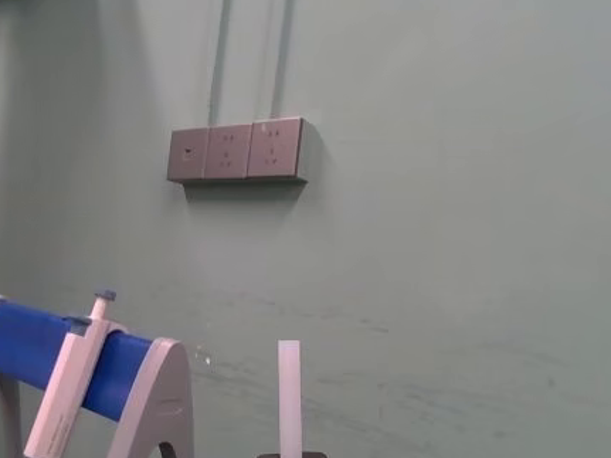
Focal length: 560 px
The distance between the lens and the point at <469, 345> is 67.3 cm.
In terms of distance to the camera, between the point at <170, 328> and the point at <82, 90> the larger belongs to the point at <82, 90>.
Between the point at <380, 358> and the point at <224, 346>, the nearer to the camera turns out to be the point at <380, 358>.
The distance of the point at <469, 345> from the point at <495, 421> is about 9.0 cm.
